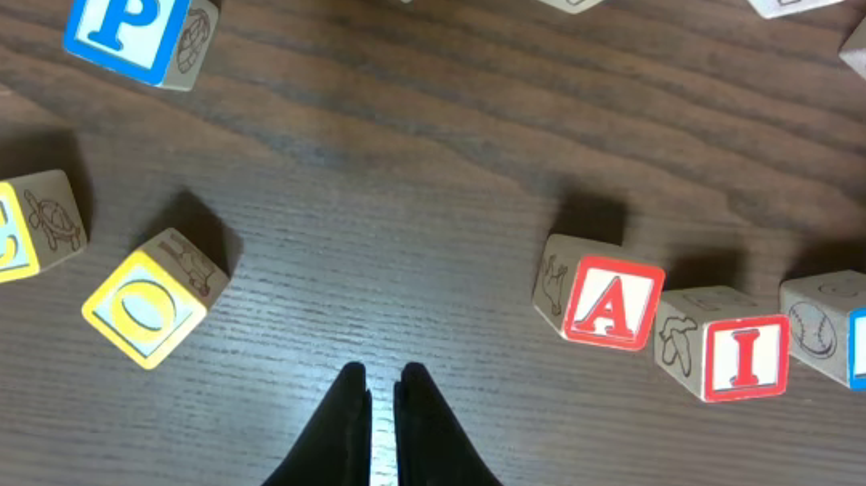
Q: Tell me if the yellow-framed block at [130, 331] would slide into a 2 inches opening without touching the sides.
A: Yes.
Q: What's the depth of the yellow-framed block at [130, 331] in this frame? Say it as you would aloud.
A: Six inches.
